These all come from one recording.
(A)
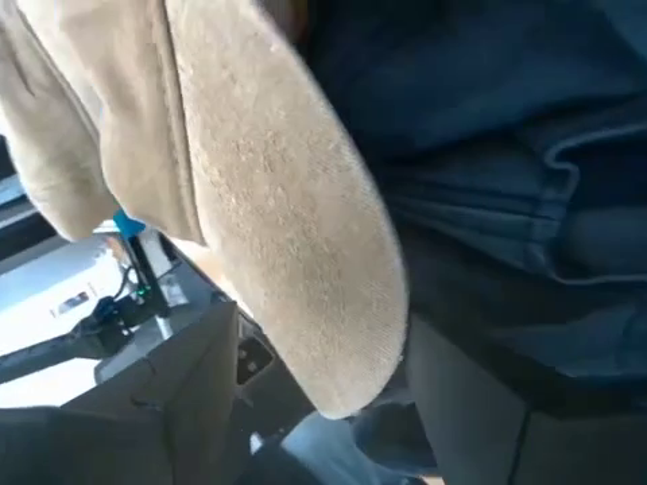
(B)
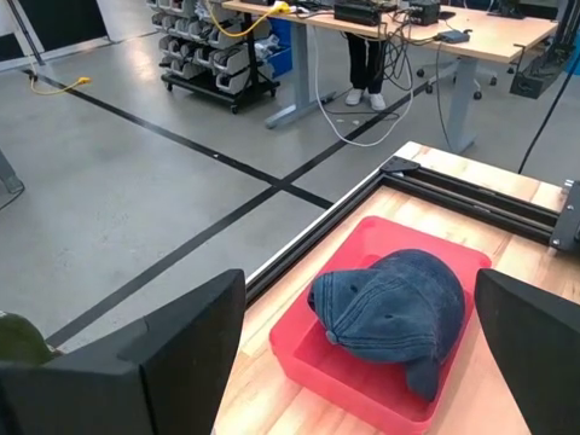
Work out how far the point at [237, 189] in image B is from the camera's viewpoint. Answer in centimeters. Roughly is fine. 237 cm.
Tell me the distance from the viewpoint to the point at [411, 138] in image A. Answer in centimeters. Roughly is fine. 14 cm.
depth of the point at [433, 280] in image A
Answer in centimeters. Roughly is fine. 15 cm.
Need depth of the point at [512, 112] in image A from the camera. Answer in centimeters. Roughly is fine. 12 cm.
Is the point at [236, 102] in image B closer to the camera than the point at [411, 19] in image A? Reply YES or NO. NO.
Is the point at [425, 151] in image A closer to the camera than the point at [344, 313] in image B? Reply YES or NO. YES.
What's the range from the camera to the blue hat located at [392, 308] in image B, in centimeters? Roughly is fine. 42 cm.
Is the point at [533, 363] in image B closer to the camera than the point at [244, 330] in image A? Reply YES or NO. YES.
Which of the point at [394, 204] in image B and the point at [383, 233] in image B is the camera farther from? The point at [394, 204] in image B.
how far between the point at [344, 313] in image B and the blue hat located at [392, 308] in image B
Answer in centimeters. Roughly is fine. 5 cm.
